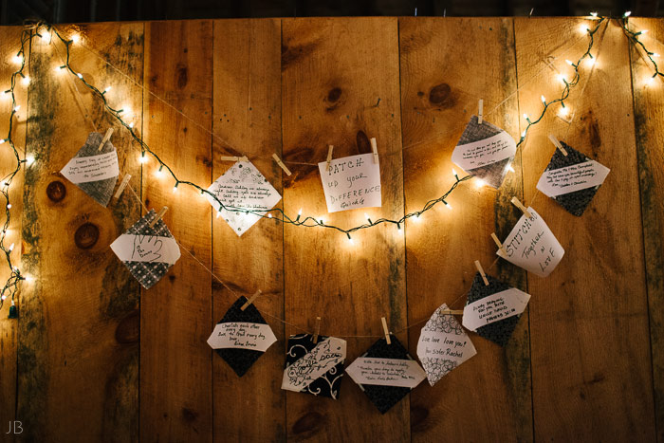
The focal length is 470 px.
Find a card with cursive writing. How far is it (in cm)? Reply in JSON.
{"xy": [443, 345], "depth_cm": 120.8}
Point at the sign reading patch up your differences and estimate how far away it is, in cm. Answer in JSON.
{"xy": [351, 183], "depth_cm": 124.0}
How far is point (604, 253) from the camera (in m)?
1.252
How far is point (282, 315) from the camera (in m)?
1.243
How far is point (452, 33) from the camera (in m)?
1.287
